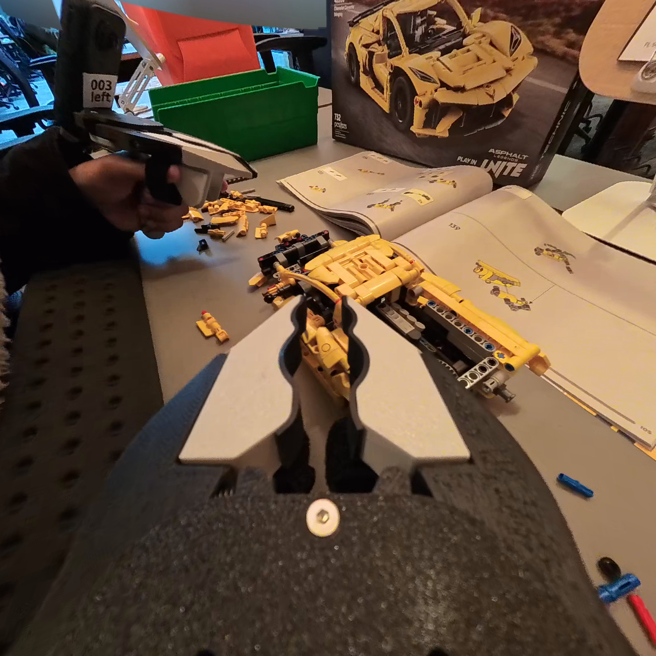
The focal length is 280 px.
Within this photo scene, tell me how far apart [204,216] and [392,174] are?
0.297m

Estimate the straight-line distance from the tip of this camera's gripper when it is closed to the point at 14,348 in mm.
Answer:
266

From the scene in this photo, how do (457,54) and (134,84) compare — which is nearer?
(457,54)

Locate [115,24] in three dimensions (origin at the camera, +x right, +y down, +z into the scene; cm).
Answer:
(-18.7, -26.8, 24.3)

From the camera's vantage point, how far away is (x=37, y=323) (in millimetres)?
242

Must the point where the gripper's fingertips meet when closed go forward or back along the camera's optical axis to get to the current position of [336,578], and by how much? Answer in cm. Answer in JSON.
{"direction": "back", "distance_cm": 11.0}

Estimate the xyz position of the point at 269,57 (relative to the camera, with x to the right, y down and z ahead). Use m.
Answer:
(-0.268, -1.237, 1.257)

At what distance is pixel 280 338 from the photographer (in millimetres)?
102

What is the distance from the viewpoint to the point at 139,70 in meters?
0.789

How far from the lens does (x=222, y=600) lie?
4.1 cm

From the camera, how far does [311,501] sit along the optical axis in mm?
52

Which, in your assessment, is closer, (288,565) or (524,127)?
(288,565)

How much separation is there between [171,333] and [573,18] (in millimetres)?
494

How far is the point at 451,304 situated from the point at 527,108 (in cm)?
31.3

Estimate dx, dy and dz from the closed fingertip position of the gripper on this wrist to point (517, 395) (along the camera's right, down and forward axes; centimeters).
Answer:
(13.5, 6.3, 4.3)

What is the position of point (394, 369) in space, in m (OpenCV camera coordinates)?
(0.021, 0.013, 0.088)

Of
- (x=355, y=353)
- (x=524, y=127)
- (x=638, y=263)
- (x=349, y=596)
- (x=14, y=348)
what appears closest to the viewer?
(x=349, y=596)

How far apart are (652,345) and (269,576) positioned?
1.007ft

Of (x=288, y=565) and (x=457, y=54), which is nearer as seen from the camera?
(x=288, y=565)

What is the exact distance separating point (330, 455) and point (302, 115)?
23.08 inches

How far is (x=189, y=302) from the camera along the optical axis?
0.286 metres

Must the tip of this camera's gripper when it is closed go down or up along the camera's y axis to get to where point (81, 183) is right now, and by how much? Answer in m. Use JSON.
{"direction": "up", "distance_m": 0.127}

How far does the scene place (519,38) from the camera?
0.987 feet

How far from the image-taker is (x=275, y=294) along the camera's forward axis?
21.4cm

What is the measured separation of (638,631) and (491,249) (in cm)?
26.7

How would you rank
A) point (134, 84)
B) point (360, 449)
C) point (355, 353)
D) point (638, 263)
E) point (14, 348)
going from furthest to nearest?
point (134, 84) > point (638, 263) > point (14, 348) > point (355, 353) > point (360, 449)

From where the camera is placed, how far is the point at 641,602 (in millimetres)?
124
